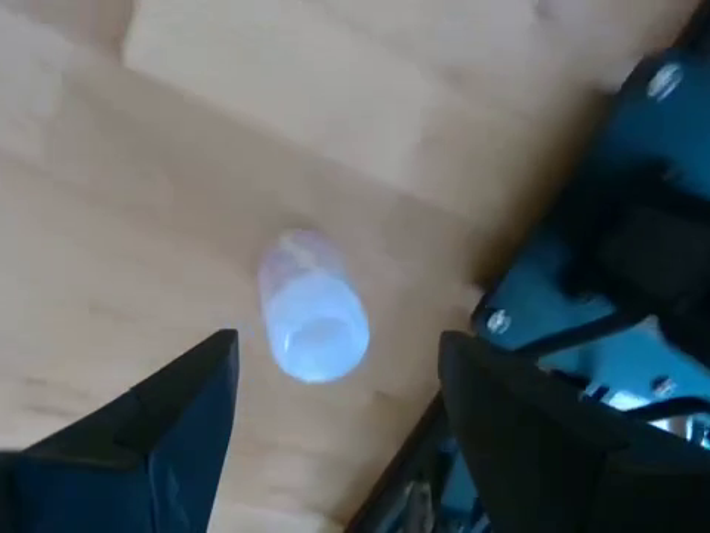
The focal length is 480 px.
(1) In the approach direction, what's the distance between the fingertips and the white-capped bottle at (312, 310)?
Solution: 1.6 in.
